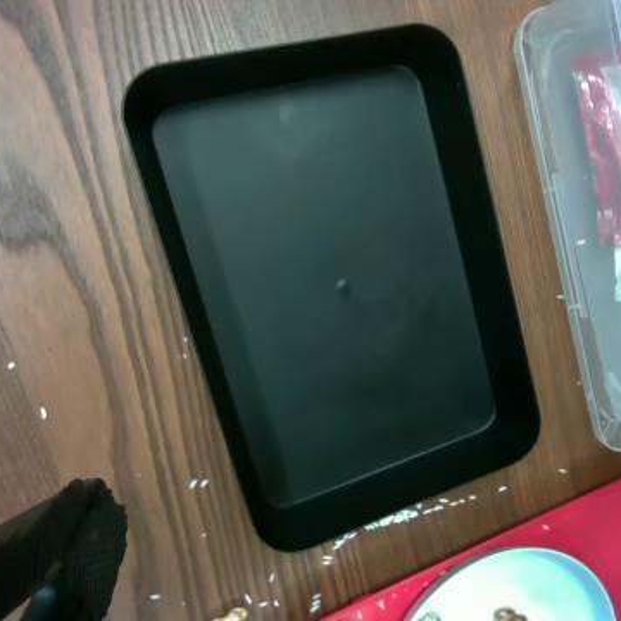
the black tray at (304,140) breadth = 20 cm
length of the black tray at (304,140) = 29 cm
